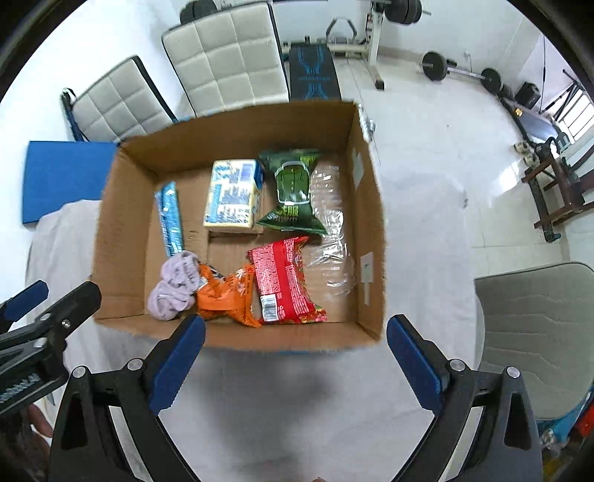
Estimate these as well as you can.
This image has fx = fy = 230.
camera-nearest of pixel (377,81) and pixel (212,393):
Pixel (212,393)
pixel (138,313) range from camera:
27.2 centimetres
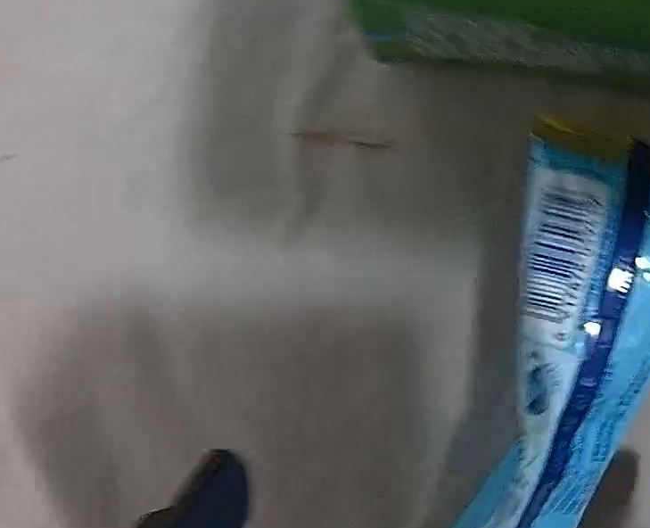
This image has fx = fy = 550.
camera-nearest of pixel (249,278) and pixel (522,34):
Pixel (522,34)
pixel (139,173) range from camera:
12.8 centimetres
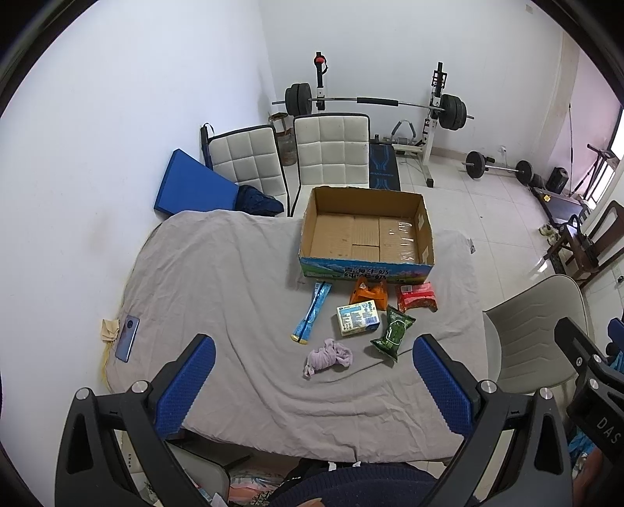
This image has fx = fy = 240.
camera-nearest of pixel (388,251) and pixel (247,366):
Pixel (247,366)
pixel (500,150) range from camera:
180.0 centimetres
